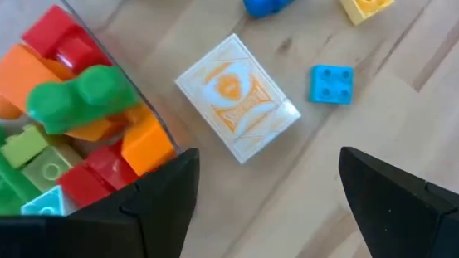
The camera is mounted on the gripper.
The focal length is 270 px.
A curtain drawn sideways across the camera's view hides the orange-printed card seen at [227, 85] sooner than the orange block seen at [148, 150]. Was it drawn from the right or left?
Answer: right
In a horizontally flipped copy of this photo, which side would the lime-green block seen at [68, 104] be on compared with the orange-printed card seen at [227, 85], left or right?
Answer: right
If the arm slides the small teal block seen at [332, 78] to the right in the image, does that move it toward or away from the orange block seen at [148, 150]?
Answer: away from
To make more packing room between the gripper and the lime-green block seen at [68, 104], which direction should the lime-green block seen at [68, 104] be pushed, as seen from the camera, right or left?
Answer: left
